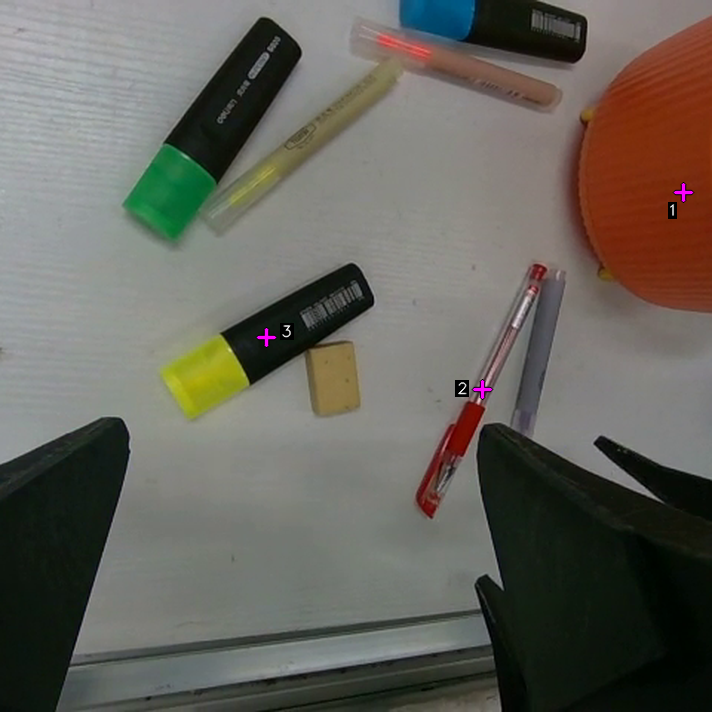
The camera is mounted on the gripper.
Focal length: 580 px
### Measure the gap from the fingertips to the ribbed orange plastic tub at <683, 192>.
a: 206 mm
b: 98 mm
a: 206 mm

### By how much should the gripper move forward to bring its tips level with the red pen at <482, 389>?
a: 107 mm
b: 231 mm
a: 107 mm

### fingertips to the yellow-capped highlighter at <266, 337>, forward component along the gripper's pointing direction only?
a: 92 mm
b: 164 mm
a: 92 mm

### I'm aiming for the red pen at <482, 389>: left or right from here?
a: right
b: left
a: right

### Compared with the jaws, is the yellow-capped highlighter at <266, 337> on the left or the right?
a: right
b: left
b: left

